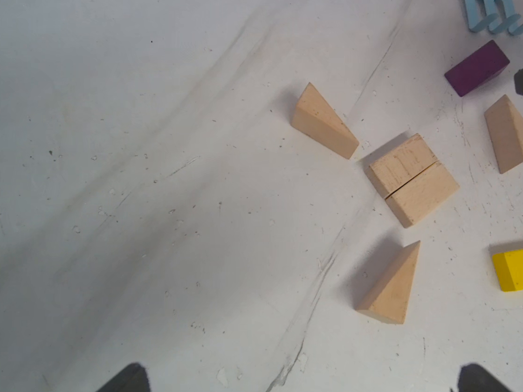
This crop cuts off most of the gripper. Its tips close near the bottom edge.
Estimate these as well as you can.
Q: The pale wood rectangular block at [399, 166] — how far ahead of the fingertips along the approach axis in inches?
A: Approx. 7.5 in.
